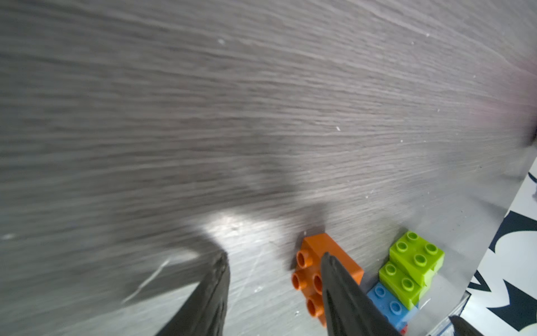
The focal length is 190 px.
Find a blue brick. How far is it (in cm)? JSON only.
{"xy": [386, 302], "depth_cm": 18.1}
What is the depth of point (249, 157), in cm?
8.3
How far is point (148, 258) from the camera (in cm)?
7.7
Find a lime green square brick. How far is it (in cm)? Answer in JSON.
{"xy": [416, 256], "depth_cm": 16.9}
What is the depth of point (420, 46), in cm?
11.0
